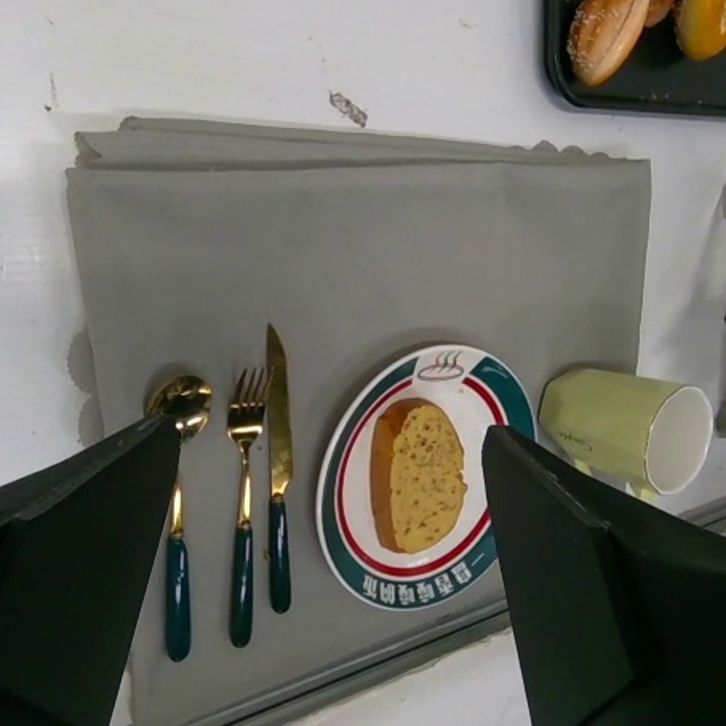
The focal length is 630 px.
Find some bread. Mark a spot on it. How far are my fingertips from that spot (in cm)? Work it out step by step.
Where the fingertips would meet: at (326, 432), depth ≈ 14.9 cm
Bread: at (418, 456), depth ≈ 43.9 cm
Ahead = object depth - fingertip depth = 43.9 - 14.9 = 29.0 cm
Right of the fingertips ≈ 5.2 cm
Down from the fingertips ≈ 4.9 cm
Straight-line distance = sqrt(ahead^2 + right^2 + down^2) = sqrt(29.0^2 + 5.2^2 + 4.9^2) = 29.9 cm
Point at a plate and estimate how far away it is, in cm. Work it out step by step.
Pixel: (453, 376)
Edges: (378, 607), (460, 346)
Size in pixels = sqrt((460 - 378)^2 + (607 - 346)^2) = 274 px
Actual size ≈ 19.7 cm
Depth = focal length * actual size / size in pixels = 630 * 19.7 / 274 = 45.3 cm
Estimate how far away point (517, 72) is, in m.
0.467
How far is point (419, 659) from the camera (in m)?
0.508
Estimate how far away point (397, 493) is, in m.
0.438
